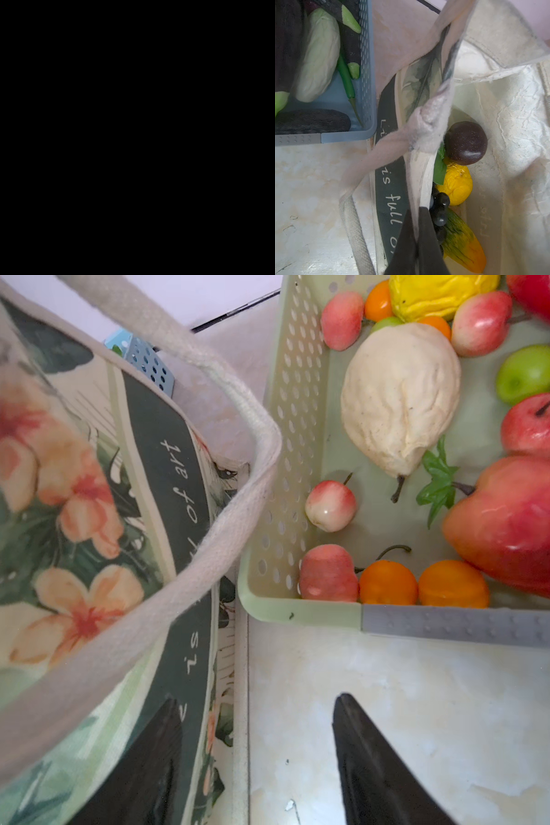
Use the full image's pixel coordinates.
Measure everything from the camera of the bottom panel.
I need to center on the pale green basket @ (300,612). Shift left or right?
right
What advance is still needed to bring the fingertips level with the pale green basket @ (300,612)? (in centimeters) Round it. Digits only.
5
